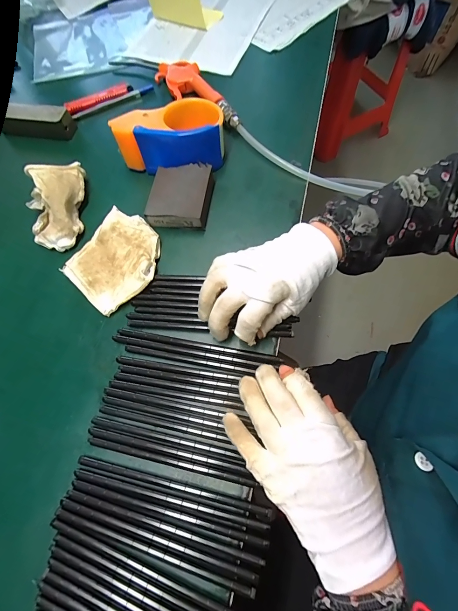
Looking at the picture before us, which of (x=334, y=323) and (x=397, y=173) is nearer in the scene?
(x=334, y=323)

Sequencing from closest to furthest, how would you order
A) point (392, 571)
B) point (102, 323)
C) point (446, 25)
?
1. point (392, 571)
2. point (102, 323)
3. point (446, 25)

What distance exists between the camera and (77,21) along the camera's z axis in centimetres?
58.7

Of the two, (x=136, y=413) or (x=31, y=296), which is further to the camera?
(x=31, y=296)

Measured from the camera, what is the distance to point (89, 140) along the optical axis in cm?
46.6

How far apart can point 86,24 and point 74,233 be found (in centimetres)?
53.8

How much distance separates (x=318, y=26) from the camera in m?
0.490

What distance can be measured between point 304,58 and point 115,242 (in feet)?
1.391

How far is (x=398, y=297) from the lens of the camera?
1032 mm

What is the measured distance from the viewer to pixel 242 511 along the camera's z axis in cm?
23.9

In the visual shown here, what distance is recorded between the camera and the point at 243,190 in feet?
1.243

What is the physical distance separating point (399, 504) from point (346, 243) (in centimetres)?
21.0

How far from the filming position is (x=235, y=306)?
261 millimetres

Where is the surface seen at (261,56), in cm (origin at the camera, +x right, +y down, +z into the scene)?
(5.4, -41.1, 48.0)

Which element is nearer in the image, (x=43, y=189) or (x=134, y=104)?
(x=43, y=189)

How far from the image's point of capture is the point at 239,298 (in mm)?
258

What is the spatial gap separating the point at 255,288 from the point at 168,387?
4.99 inches

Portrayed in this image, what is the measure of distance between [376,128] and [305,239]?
146.8cm

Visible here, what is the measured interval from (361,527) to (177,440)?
0.153 meters

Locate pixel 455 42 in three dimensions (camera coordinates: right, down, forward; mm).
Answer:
(1137, -1317, 1459)

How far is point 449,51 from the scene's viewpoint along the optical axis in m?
1.474

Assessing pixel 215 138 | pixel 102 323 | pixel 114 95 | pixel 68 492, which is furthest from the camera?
pixel 114 95

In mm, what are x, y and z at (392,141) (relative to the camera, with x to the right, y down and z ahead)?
(780, -780, 1385)
